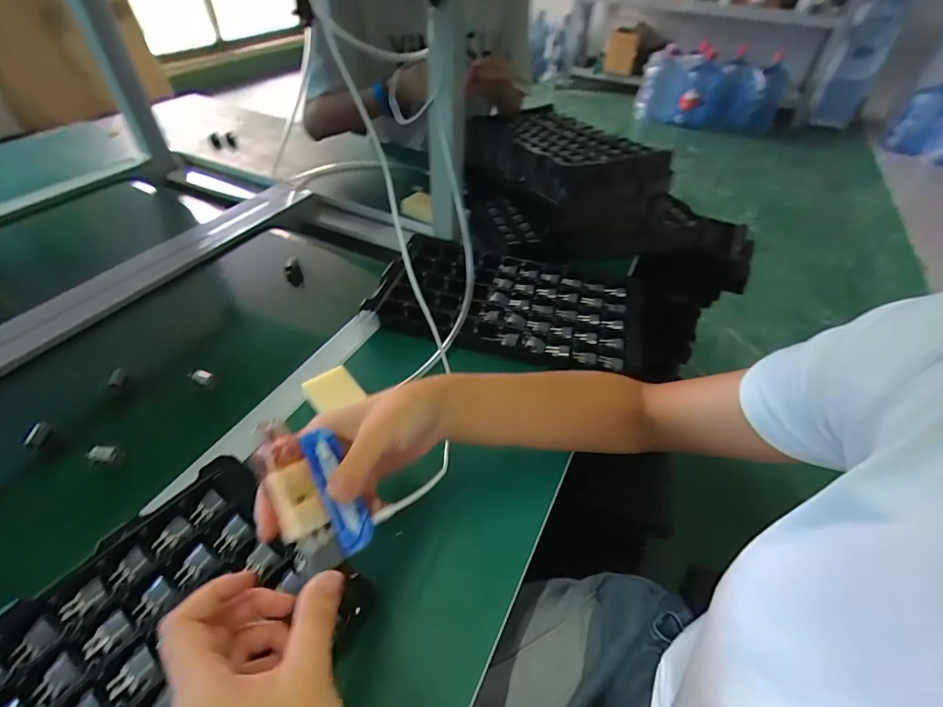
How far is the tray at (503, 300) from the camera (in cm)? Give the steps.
Edge pixels: (365, 300), (640, 359)
True span ≈ 39.9 cm
Apparent span = √((640 − 365)² + (359 − 300)²) = 281 px
Focal length ≈ 440 px
Depth = focal length × true span ÷ apparent span = 440 × 39.9 ÷ 281 = 62.5 cm
